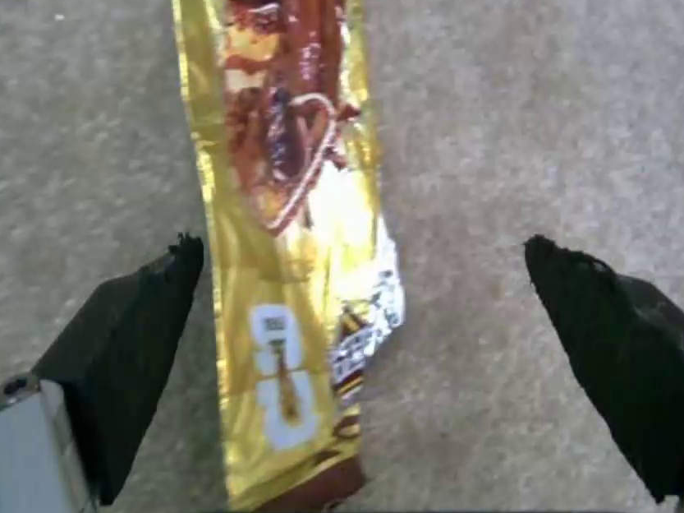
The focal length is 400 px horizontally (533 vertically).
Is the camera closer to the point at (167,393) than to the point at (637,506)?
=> Yes
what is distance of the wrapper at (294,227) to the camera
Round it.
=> About 13 cm
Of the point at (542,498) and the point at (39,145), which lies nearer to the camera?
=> The point at (39,145)
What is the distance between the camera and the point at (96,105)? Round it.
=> About 12 cm
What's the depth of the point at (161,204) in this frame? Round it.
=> About 12 cm
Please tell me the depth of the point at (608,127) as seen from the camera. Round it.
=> About 20 cm
